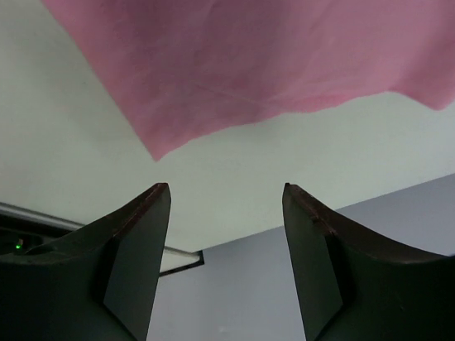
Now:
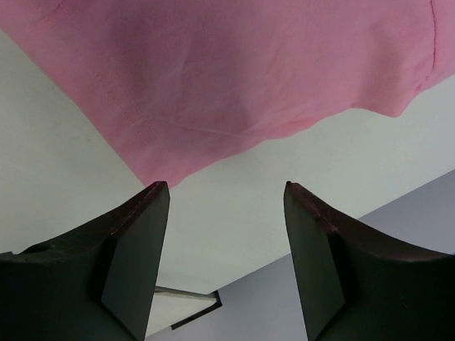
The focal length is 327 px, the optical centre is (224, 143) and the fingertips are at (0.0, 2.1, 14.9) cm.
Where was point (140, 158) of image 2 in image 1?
[142, 113]
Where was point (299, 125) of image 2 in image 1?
[327, 101]
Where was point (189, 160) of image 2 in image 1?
[198, 122]
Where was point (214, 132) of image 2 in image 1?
[232, 95]
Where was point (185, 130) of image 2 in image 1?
[199, 88]
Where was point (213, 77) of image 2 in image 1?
[241, 32]
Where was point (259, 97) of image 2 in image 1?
[290, 63]
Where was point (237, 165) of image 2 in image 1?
[250, 134]
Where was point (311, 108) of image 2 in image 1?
[345, 85]
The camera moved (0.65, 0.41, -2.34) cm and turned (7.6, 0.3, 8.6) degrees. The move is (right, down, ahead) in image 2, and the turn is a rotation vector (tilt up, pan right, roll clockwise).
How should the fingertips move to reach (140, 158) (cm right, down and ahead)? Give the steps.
Same point in image 1: (142, 113)
Lens distortion: small
With the camera's turn undone = (142, 113) rotated by (-7.6, -0.3, -8.6) degrees = (140, 169)
Shift in y = 169 - 158 = 11 px
Pixels from centre = 169 - 143 = 26 px
Depth = (focal length * move down - pixels from centre * move ahead) / shift = (327 * 0.41 - 26 * (-2.34)) / 11 = (134.07 - (-60.84)) / 11 = 194.91 / 11 = 17.7 cm
Right of the camera = (x - centre x) * depth / focal length = (140 - 224) * 17.7 / 327 = -4.5 cm
Down from the camera = (y - centre y) * depth / focal length = (158 - 143) * 17.7 / 327 = 0.8 cm
Offset = (right, down, depth) - fingertips = (-4.5, 0.8, 17.7) - (0.0, 2.1, 14.9) = (-4.5, -1.3, 2.8) cm
Would the fingertips close on that exact spot? no
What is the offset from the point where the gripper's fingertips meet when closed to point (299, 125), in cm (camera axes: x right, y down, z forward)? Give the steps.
Same point in image 1: (327, 101)
Lens distortion: small
With the camera's turn undone = (327, 101) rotated by (-7.6, -0.3, -8.6) degrees = (320, 130)
Shift in x = 320 - 299 = 21 px
Pixels from centre = 320 - 224 = 96 px
Depth = (focal length * move right - pixels from centre * move ahead) / shift = (327 * 0.65 - 96 * (-2.34)) / 21 = (212.55 - (-224.64)) / 21 = 437.19 / 21 = 20.8 cm
Right of the camera = (x - centre x) * depth / focal length = (299 - 224) * 20.8 / 327 = 4.8 cm
Down from the camera = (y - centre y) * depth / focal length = (125 - 143) * 20.8 / 327 = -1.1 cm
Offset = (right, down, depth) - fingertips = (4.8, -1.1, 20.8) - (0.0, 2.1, 14.9) = (4.8, -3.2, 5.9) cm
Would the fingertips close on that exact spot? no
